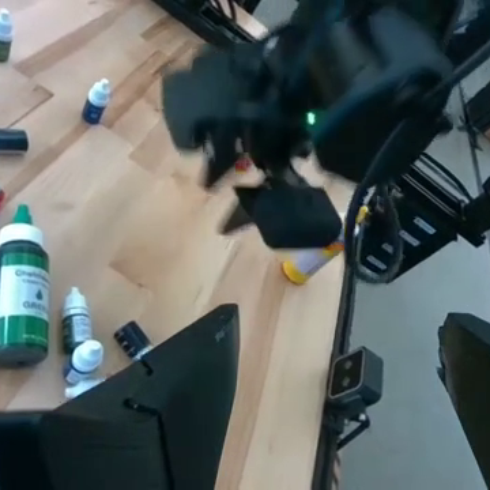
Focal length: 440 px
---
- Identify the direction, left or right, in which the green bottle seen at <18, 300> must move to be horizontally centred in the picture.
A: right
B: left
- A: right
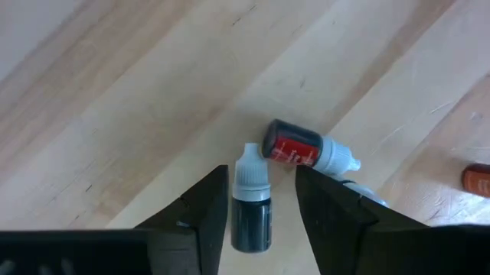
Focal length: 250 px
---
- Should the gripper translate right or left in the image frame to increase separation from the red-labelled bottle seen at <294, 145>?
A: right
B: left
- B: left
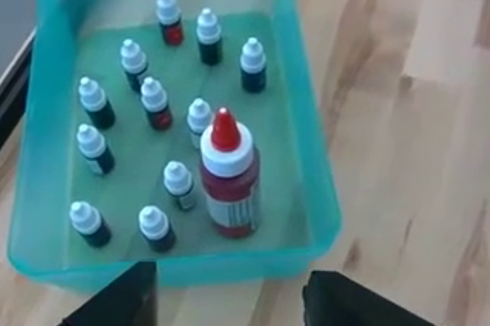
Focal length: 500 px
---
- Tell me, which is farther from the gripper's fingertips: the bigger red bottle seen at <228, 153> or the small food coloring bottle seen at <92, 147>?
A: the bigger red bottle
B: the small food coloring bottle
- B: the small food coloring bottle
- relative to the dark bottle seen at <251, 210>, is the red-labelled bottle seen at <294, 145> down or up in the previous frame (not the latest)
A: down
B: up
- B: up
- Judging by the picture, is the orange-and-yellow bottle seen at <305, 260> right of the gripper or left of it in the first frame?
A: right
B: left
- B: left
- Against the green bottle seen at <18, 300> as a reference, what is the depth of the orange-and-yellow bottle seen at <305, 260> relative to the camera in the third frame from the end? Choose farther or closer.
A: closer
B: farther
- B: farther
